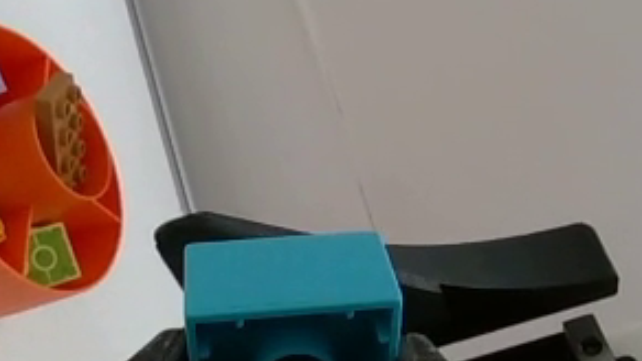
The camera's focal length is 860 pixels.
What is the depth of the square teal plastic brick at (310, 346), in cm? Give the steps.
Physical size ≈ 3.1 cm
Edges: (190, 356), (398, 340)
Apparent size = √((398 − 190)² + (356 − 340)²) = 209 px
Distance = focal length × physical size / apparent size = 860 × 3.1 / 209 = 12.8 cm
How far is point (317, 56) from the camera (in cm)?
84.4
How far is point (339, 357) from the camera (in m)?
0.138
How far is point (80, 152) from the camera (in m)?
0.459
